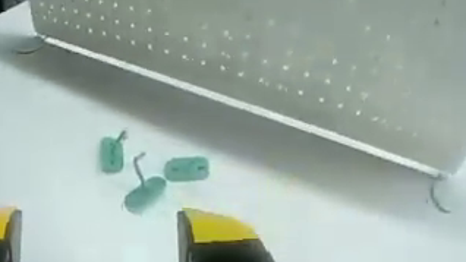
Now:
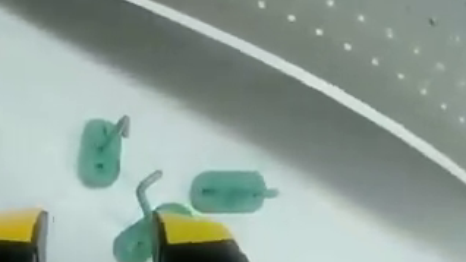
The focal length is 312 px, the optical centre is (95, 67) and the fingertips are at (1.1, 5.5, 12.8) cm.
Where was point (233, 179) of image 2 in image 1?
[190, 161]
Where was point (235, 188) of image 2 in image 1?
[190, 165]
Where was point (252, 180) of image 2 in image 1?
[200, 160]
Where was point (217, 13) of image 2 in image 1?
[191, 74]
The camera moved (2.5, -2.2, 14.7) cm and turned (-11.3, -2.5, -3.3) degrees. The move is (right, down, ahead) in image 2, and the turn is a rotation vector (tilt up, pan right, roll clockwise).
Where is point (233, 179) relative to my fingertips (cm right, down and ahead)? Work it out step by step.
Same point in image 1: (190, 161)
Lens distortion: large, but it has little effect on this depth
With the camera's turn undone = (190, 161) rotated by (11.3, 2.5, 3.3) degrees = (197, 103)
Parallax in y = 103 − 179 = -76 px
Pixels from centre = 103 − 67 = 36 px
Depth = (focal length × move down − pixels from centre × move ahead) / parallax = (312 × (-2.2) − 36 × 14.7) / (-76) = (-686.4 − 529.2) / (-76) = -1215.6 / (-76) = 16.0 cm
Right of the camera ≈ 8.0 cm
Down from the camera ≈ 6.6 cm
From the fingertips = (right, down, depth) − fingertips = (8.0, 6.6, 16.0) − (1.1, 5.5, 12.8) = (6.9, 1.1, 3.2) cm
Is that point where the fingertips would close? no
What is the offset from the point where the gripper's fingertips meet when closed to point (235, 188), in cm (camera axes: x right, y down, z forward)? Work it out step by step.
Same point in image 1: (190, 165)
Lens distortion: large, but it has little effect on this depth
With the camera's turn undone = (190, 165) rotated by (11.3, 2.5, 3.3) degrees = (197, 107)
Parallax in y = 107 − 188 = -81 px
Pixels from centre = 107 − 67 = 40 px
Depth = (focal length × move down − pixels from centre × move ahead) / parallax = (312 × (-2.2) − 40 × 14.7) / (-81) = (-686.4 − 588) / (-81) = -1274.4 / (-81) = 15.7 cm
Right of the camera ≈ 8.1 cm
Down from the camera ≈ 7.0 cm
From the fingertips = (right, down, depth) − fingertips = (8.1, 7.0, 15.7) − (1.1, 5.5, 12.8) = (7.0, 1.5, 2.9) cm
Is that point where the fingertips would close? no
